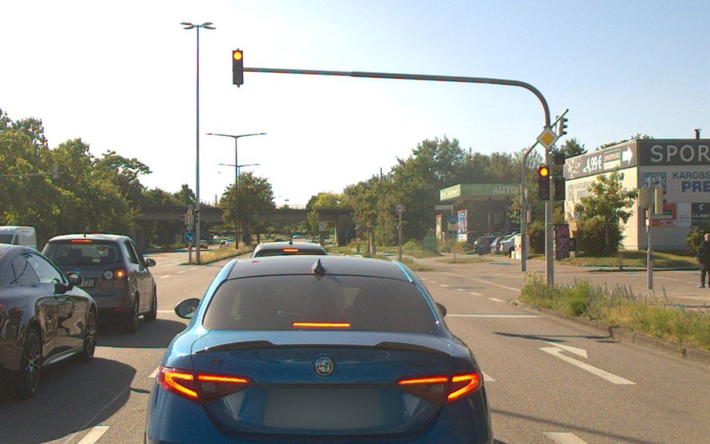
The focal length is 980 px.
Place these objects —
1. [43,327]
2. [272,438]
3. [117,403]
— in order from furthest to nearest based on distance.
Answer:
[43,327] → [117,403] → [272,438]

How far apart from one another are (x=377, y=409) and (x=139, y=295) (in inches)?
491

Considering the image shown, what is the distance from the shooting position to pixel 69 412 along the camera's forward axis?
8.59 meters

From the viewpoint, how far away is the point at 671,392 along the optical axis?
10.4 metres

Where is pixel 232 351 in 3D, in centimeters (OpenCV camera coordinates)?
(-58, 58, 460)

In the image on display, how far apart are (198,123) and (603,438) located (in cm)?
5508

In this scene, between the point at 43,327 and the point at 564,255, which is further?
the point at 564,255

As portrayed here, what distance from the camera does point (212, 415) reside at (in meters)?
4.52

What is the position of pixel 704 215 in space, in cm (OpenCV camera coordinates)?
(1989, -31, 5643)

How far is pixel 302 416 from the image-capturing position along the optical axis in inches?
184

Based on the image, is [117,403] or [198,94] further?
[198,94]

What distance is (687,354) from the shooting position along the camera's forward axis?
14085mm

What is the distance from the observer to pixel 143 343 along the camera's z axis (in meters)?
14.4

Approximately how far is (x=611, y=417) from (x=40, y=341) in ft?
18.0

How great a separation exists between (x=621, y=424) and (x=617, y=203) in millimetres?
46251

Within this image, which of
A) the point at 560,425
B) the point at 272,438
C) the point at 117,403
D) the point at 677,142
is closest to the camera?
the point at 272,438

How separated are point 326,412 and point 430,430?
496 millimetres

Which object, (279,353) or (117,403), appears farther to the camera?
(117,403)

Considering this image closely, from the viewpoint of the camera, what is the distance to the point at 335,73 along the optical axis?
24.8 m

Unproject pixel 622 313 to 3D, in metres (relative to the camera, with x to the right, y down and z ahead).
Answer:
(5.09, 1.66, 18.79)

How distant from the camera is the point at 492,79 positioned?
986 inches

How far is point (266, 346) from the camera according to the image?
4563mm

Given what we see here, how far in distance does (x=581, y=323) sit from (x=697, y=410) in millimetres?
9864
